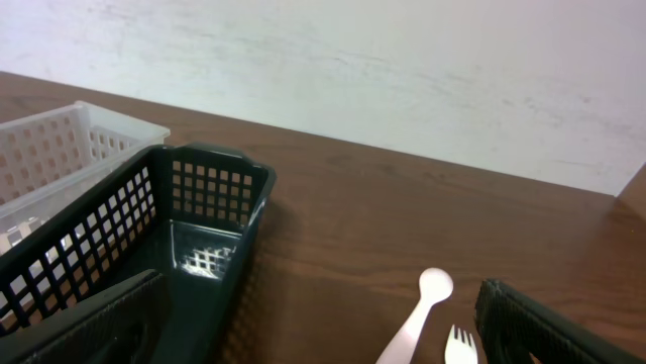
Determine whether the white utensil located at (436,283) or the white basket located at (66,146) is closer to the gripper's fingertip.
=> white utensil
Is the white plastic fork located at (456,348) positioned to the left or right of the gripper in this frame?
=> right
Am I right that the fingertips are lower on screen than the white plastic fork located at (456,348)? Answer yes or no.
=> no
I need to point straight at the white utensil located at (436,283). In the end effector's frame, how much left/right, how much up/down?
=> right 12.0 centimeters, then down 16.8 centimeters
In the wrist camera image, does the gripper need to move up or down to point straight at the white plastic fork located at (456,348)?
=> down
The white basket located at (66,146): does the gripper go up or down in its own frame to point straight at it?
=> down
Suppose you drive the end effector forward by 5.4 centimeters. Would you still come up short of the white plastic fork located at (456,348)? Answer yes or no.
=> yes
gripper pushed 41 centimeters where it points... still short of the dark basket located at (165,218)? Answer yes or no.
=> no
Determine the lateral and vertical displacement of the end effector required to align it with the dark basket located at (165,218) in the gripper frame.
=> left 16.7 centimeters, then down 11.0 centimeters
